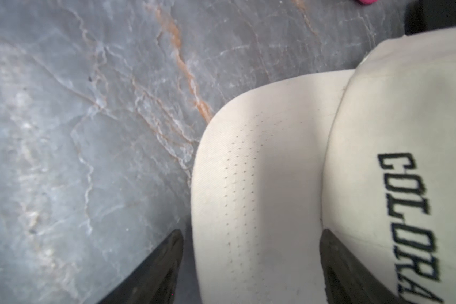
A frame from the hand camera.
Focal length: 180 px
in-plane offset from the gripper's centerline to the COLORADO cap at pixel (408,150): 8 cm to the right and 4 cm up.
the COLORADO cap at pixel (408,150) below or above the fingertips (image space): Above.
